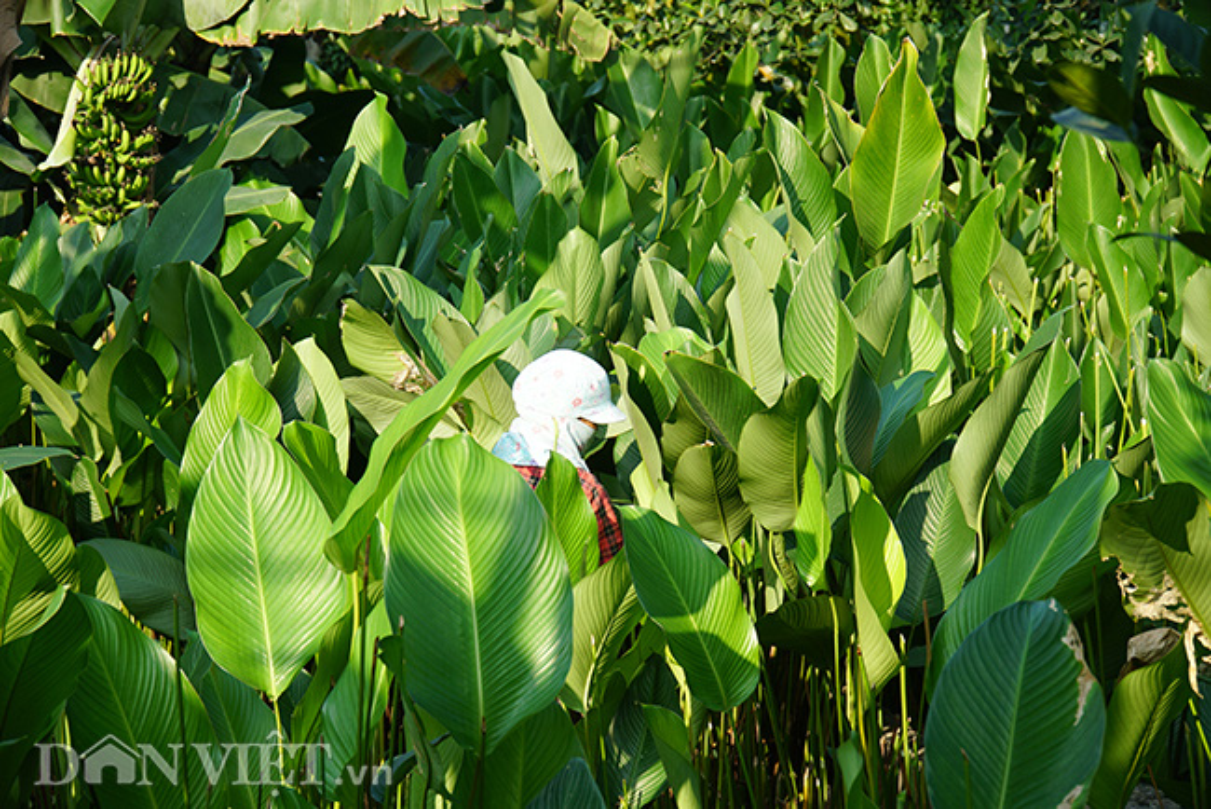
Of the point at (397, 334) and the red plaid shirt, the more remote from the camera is the point at (397, 334).
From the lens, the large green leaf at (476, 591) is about 2.9 m away.
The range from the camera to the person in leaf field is 4.0 m.
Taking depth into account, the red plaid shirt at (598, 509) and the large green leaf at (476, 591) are 1.0 m apart.
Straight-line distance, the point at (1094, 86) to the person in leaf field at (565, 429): 1.9 m.
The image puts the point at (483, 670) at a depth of 2.9 m.
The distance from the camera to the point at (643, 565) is 3.1 m.
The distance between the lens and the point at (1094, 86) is 2.3 m.
